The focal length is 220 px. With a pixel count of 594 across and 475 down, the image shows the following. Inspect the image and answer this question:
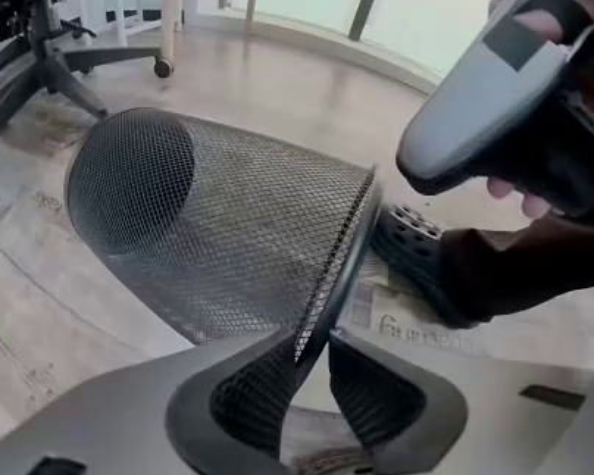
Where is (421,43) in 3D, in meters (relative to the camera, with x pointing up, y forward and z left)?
(1.217, 0.967, -0.770)

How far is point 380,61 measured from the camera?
3.002 ft

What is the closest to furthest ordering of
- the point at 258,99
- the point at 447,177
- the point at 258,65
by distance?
the point at 447,177 < the point at 258,99 < the point at 258,65

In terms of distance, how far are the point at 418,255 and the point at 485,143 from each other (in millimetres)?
301

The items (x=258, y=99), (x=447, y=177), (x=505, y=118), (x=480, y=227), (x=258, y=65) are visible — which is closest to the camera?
(x=505, y=118)

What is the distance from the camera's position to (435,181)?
3.08 inches

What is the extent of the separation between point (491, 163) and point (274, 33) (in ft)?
4.614

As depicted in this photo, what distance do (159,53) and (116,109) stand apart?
0.822ft

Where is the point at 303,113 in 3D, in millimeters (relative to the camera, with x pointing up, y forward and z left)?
(353, 576, -16)

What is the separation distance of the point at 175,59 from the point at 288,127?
614 millimetres

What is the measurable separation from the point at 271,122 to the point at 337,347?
554mm

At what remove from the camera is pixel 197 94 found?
0.537m

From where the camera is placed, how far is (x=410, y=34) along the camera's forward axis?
946 mm

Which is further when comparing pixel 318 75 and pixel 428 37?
pixel 428 37

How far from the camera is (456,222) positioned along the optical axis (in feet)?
1.578

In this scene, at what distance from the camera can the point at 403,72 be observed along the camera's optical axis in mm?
924

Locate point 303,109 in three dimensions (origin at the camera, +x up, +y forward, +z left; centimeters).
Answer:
(37.7, 58.9, -1.6)

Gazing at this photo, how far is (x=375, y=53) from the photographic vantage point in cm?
93.6

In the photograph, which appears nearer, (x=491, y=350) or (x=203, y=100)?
(x=491, y=350)

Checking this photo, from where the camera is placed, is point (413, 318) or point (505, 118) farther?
point (413, 318)

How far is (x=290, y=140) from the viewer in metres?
0.498

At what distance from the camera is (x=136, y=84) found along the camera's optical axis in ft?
1.715

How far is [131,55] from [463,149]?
83.8cm
